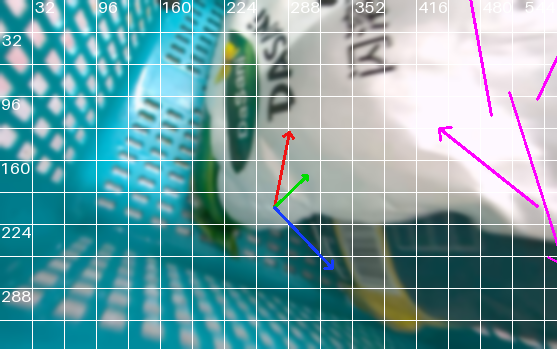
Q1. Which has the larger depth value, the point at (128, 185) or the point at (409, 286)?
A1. The point at (128, 185)

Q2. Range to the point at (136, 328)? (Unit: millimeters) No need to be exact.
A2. 77 millimetres

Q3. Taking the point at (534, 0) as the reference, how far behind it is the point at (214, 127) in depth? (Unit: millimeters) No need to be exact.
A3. 65 millimetres

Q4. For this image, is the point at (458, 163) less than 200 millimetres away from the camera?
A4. Yes

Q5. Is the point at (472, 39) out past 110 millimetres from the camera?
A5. No

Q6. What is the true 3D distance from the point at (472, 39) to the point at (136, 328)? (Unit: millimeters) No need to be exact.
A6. 120 millimetres

